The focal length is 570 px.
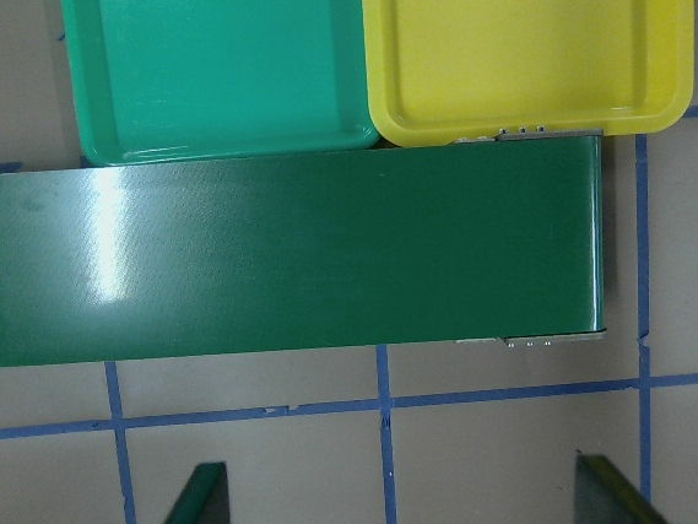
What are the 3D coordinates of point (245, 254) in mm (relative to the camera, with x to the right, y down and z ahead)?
(-78, -6, 434)

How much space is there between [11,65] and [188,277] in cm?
25.1

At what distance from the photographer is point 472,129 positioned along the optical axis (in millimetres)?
462

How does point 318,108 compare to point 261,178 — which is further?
point 318,108

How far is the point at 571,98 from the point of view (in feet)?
1.598

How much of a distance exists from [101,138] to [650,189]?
47.3 centimetres

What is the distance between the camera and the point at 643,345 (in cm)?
51.3

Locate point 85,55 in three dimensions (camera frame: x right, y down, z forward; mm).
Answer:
(-216, -169, 470)

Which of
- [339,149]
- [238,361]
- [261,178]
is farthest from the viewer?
[238,361]

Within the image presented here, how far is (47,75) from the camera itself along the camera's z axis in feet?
1.611

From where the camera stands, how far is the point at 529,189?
1.403ft

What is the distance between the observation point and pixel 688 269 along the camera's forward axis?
0.504 m

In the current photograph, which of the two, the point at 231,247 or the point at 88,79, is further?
the point at 88,79

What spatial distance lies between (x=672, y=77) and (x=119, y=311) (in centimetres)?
47.9

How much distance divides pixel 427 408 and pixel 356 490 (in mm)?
103

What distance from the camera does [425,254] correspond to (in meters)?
0.432

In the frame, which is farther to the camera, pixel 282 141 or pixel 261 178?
pixel 282 141

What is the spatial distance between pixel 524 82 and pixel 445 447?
1.090 ft

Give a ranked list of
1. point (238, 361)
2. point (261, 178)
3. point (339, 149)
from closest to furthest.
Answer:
point (261, 178), point (339, 149), point (238, 361)

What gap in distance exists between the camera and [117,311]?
44.0 cm

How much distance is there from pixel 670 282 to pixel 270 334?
1.168ft

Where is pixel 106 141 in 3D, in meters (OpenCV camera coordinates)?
(-0.205, -0.101, 0.484)

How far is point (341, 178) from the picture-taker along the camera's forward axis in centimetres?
42.7
